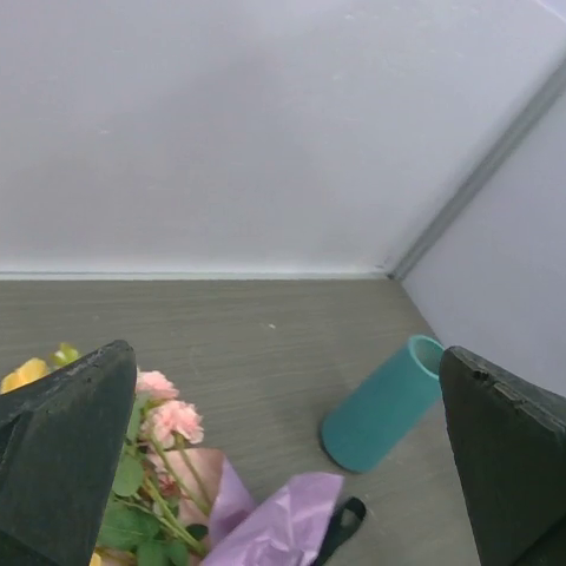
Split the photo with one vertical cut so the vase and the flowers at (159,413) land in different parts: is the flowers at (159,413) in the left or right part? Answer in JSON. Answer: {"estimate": "left"}
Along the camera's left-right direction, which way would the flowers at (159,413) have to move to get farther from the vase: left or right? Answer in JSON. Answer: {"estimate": "left"}
